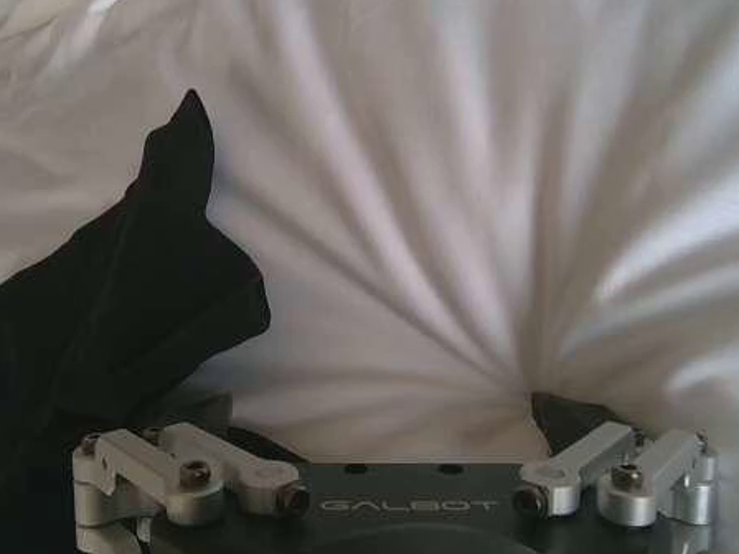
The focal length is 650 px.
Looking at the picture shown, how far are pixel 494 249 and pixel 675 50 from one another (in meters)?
0.082

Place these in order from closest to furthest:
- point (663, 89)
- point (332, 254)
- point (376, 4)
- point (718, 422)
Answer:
point (718, 422), point (663, 89), point (332, 254), point (376, 4)

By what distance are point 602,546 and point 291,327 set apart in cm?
13.7

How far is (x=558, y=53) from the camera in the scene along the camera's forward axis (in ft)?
0.704

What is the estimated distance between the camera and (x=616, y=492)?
0.123 meters

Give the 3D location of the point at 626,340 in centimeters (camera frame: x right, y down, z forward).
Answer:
(7.2, 1.8, 18.2)

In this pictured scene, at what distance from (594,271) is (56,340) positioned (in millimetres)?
246

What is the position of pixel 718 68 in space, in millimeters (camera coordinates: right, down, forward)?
(102, -61, 189)

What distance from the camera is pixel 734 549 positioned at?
0.516ft

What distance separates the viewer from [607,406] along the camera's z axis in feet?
0.603

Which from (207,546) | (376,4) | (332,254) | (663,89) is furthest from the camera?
(376,4)

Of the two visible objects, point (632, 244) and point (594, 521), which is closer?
point (594, 521)

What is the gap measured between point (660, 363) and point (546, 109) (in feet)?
0.288

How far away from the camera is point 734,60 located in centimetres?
18.7

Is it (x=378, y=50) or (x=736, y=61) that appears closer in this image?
(x=736, y=61)

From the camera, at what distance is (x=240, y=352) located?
0.244 m

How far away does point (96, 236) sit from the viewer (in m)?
0.323

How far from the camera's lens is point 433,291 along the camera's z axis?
0.213 meters

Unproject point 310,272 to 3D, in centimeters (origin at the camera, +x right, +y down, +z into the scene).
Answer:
(-2.1, -0.2, 23.1)

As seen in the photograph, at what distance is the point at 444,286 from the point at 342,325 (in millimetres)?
37

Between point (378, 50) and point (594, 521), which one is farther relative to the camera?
point (378, 50)

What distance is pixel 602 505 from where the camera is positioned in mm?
125

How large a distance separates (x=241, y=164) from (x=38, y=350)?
0.142 meters
